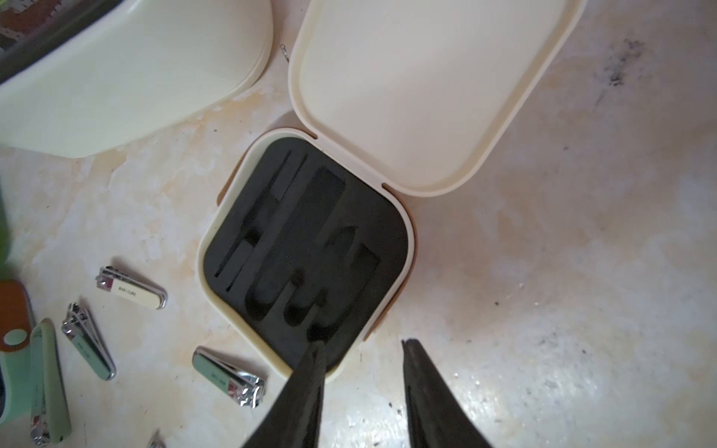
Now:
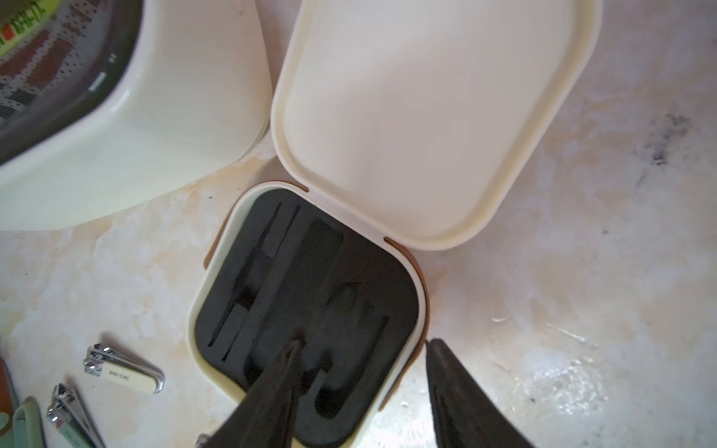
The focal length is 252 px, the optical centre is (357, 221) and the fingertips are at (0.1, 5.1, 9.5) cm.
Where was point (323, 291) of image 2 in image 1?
[322, 234]
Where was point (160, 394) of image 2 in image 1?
[163, 311]
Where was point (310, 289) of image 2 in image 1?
[311, 232]
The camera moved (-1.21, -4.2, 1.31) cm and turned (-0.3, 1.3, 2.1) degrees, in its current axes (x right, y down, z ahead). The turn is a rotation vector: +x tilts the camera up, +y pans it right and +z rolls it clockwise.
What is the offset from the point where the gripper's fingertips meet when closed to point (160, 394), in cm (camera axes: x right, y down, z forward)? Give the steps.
Match in image 1: (163, 311)
Lens distortion: small
With the camera's turn undone = (163, 311) rotated by (0.3, -1.3, -2.1) degrees = (158, 318)
Disparity in y = 318 - 394 = -76 px
Pixels from centre = 318 - 221 = 97 px
Depth = (focal length * move down - pixels from centre * move ahead) / disparity = (252 * (-4.2) - 97 * 1.31) / (-76) = (-1058.4 - 127.07) / (-76) = -1185.47 / (-76) = 15.6 cm
Right of the camera ≈ -12.3 cm
Down from the camera ≈ 10.0 cm
From the fingertips = (right, down, depth) - fingertips = (-12.3, 10.0, 15.6) - (0.1, 5.1, 9.5) = (-12.4, 4.9, 6.1) cm
Between the fingers? no
